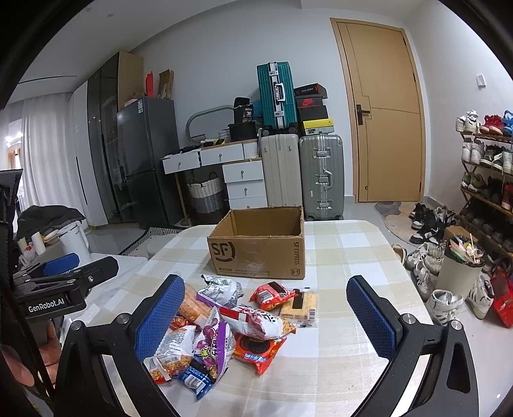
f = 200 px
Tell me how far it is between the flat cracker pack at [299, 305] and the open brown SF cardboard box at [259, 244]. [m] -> 0.149 m
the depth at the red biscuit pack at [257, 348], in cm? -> 25.8 cm
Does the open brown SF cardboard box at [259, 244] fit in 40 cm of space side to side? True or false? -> true
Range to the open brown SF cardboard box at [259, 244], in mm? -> 408 mm
